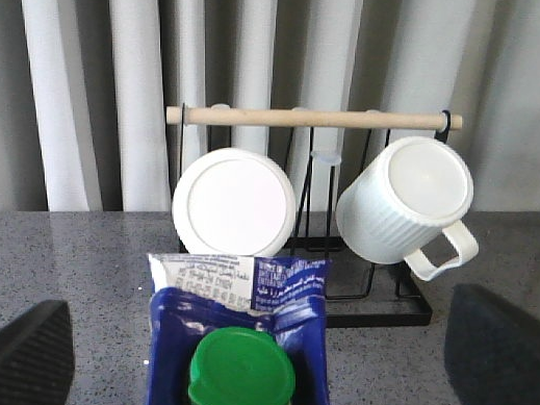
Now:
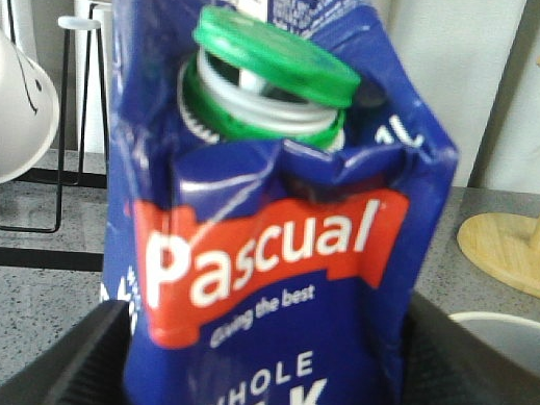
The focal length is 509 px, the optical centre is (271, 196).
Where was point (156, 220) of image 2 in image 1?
out of view
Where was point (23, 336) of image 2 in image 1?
hidden
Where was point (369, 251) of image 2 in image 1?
out of view
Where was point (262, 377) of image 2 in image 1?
out of view
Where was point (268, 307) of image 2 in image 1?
out of view
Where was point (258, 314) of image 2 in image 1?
out of view
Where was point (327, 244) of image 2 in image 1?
out of view
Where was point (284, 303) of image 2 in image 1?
out of view
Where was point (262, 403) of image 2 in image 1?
out of view
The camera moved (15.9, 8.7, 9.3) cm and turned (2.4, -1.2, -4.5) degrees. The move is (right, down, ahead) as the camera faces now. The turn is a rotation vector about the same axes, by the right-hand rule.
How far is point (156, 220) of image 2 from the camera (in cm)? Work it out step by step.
Match in image 1: out of view, so can't triangulate
Depth by eye ~ 6.7 cm
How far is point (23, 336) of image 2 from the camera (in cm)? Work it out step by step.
Match in image 1: hidden, so can't triangulate
Depth by eye ~ 28.2 cm
